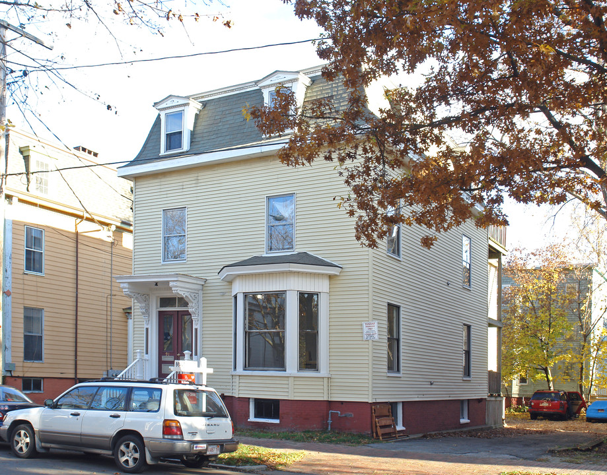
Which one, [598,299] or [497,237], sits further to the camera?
[598,299]

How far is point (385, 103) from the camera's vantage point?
20703mm

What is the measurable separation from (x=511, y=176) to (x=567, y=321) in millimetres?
32004

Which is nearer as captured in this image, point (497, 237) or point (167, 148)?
point (167, 148)

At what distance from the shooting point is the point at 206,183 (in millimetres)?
20156

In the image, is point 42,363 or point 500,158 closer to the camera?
point 500,158

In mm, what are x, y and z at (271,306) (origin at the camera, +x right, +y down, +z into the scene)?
(-876, 1868, 17969)

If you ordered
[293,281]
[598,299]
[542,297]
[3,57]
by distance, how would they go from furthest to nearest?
[598,299]
[542,297]
[293,281]
[3,57]

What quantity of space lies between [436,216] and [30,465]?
26.9 ft

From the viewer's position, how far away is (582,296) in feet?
148

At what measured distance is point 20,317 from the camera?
23750 mm

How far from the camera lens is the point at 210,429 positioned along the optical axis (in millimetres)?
11492

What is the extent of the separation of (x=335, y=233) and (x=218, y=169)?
14.4ft

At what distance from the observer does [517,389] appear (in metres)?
45.2

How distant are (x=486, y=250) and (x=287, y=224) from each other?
1194cm

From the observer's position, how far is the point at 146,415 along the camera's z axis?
36.6 ft

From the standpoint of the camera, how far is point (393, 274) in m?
18.9

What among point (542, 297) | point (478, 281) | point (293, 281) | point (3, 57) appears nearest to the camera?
point (3, 57)

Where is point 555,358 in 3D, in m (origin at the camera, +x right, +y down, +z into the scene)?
(14.55, 6.99, 38.28)

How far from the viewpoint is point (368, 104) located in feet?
60.1

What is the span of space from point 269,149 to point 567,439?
12.6 m

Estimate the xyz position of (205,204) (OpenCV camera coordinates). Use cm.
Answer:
(-296, -99, 2008)

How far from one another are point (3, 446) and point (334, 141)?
9.37 m
